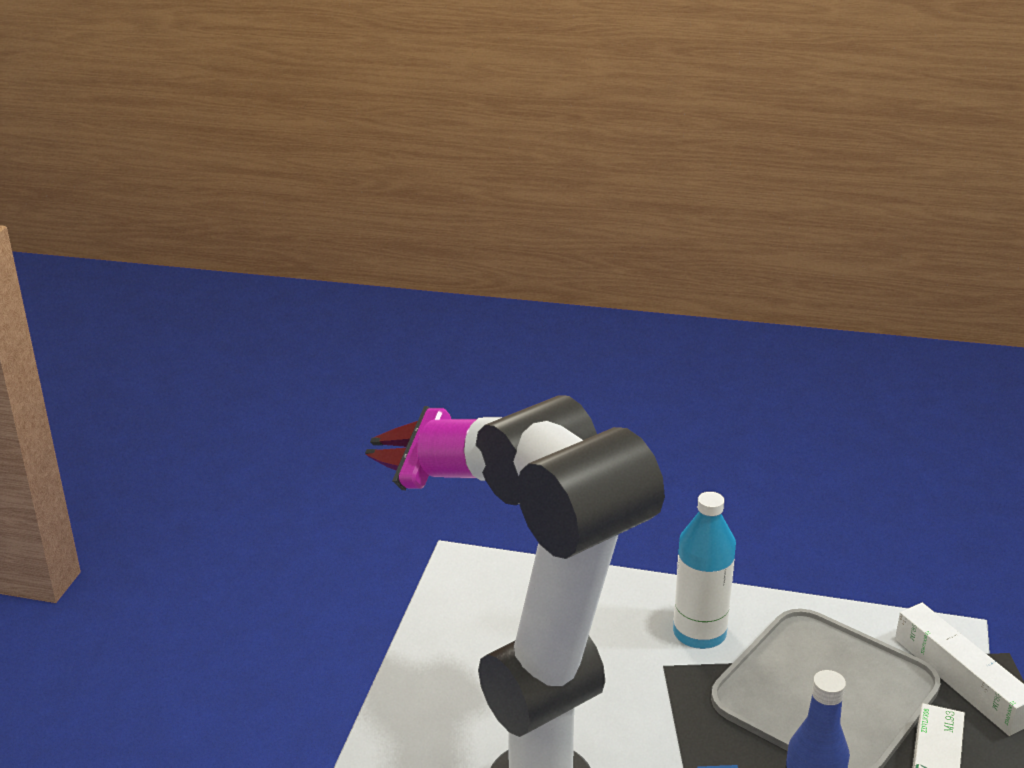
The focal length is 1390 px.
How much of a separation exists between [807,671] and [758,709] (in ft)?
0.30

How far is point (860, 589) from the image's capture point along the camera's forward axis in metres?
2.99

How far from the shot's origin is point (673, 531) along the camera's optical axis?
3171mm

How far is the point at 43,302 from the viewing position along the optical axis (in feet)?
13.57

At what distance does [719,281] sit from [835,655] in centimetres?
236.6

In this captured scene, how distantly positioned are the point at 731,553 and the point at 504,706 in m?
0.39

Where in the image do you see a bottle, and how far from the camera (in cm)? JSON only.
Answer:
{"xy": [704, 576], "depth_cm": 165.3}

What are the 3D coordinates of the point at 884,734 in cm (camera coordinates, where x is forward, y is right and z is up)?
(158.3, 42.5, -39.9)

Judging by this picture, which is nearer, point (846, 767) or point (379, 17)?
point (846, 767)

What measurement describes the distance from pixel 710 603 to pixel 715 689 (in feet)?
0.34

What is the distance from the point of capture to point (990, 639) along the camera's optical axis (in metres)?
2.85

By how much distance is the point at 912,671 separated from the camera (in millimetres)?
1670

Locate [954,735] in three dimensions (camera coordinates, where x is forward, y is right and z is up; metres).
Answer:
(1.535, 0.489, -0.388)

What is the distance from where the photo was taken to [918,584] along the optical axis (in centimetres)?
300.6

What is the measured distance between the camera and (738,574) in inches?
119.62

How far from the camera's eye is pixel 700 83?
368.3cm

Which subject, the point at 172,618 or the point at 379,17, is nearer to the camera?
the point at 172,618

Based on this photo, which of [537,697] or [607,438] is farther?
[537,697]
